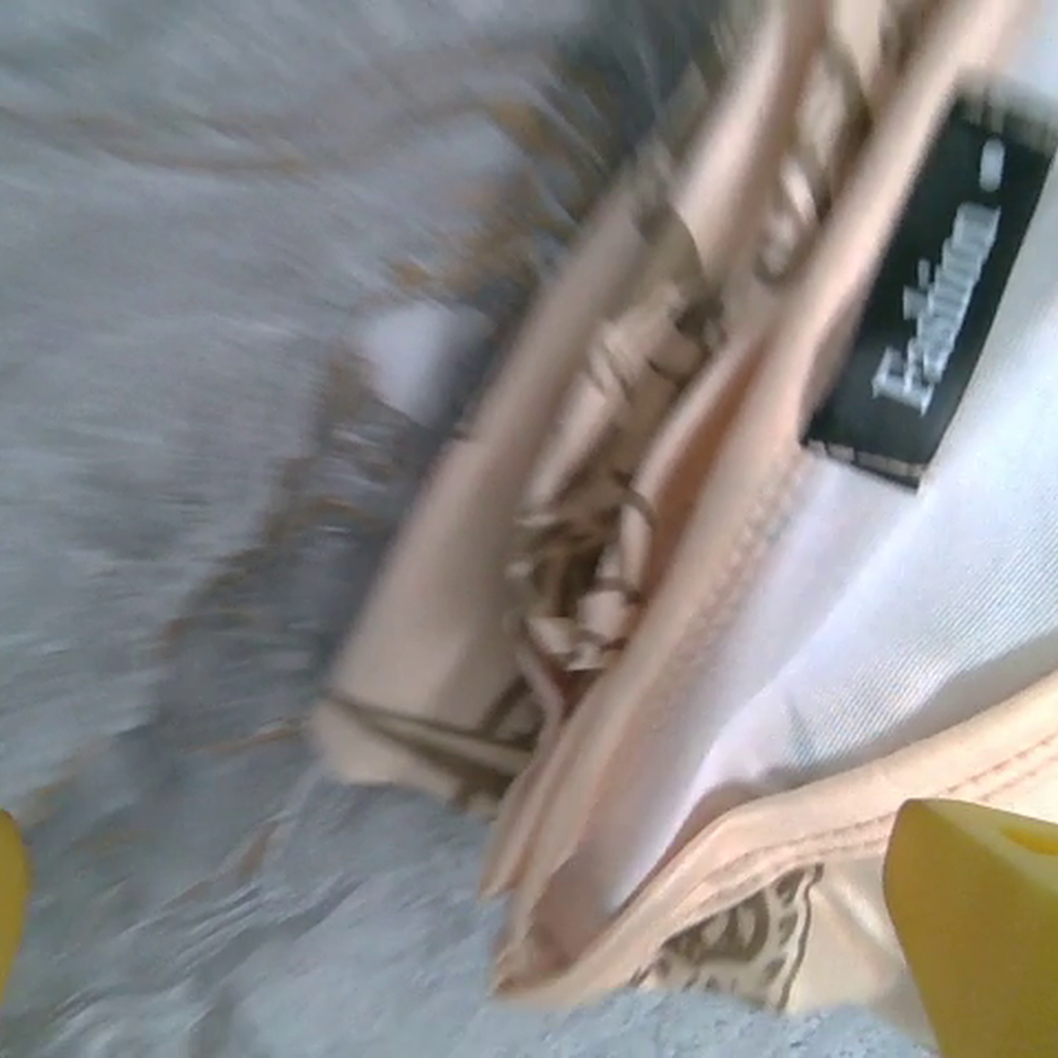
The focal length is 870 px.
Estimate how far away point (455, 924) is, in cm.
16.2
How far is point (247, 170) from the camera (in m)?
0.136
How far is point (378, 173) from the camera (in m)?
0.139
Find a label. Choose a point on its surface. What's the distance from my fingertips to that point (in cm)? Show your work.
Where the fingertips would meet: at (450, 855), depth ~ 9.3 cm
Label: at (884, 417), depth ~ 11.1 cm
Forward = object depth - fingertip depth = 11.1 - 9.3 = 1.8 cm
Right of the fingertips ~ 5.6 cm
Down from the fingertips ~ -5.0 cm
Distance = sqrt(forward**2 + right**2 + down**2) = sqrt(1.8**2 + 5.6**2 + (-5.0)**2) = 7.7 cm
